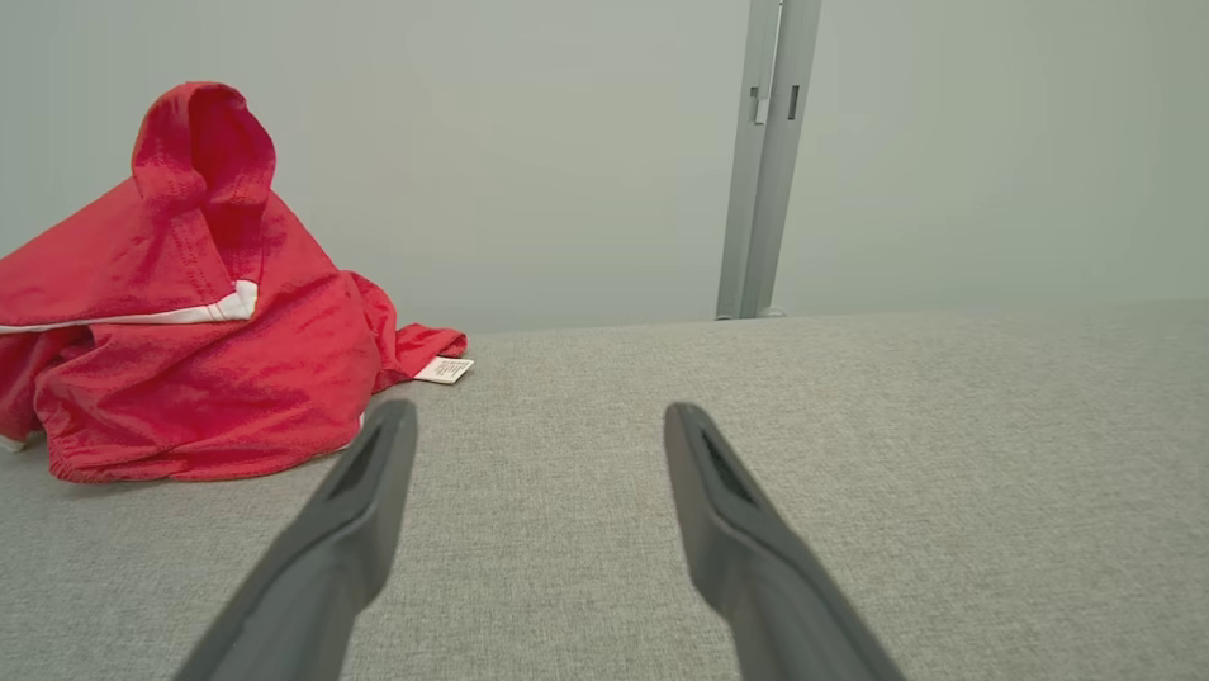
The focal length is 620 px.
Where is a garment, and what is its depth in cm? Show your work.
Location: (172, 336)
Opposite edges: (50, 460), (305, 230)
Size in pixels = sqrt((305 - 50)^2 + (460 - 230)^2) = 343 px
True size: about 18.1 cm
Depth = focal length * true size / size in pixels = 620 * 18.1 / 343 = 32.7 cm
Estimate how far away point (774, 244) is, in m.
0.747
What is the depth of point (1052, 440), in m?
0.306
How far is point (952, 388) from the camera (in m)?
0.356
